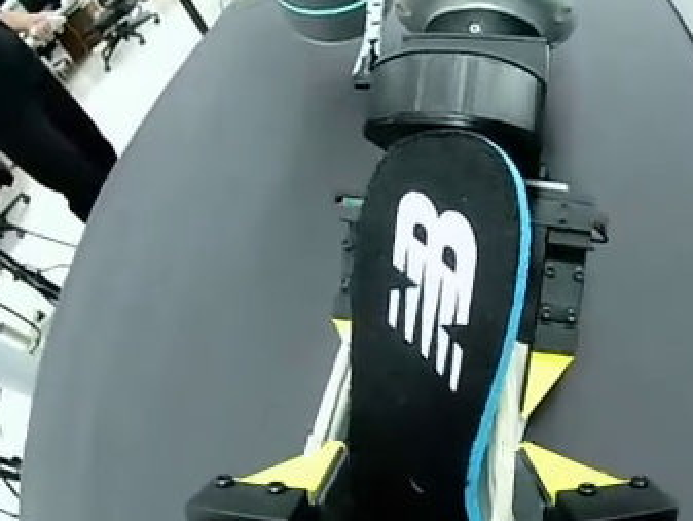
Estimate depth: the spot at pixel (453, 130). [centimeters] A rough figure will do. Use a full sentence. The range from the camera to the spot at pixel (453, 130) is 12 cm.
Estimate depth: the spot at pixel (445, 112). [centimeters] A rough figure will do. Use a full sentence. The range from the camera to the spot at pixel (445, 112) is 13 cm.
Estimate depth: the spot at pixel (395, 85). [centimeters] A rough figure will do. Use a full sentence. The range from the camera to the spot at pixel (395, 85) is 14 cm.
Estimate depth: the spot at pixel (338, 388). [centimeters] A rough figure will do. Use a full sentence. The range from the camera to the spot at pixel (338, 388) is 17 cm.
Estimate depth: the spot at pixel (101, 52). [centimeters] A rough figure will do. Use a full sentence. The range from the camera to the spot at pixel (101, 52) is 325 cm.
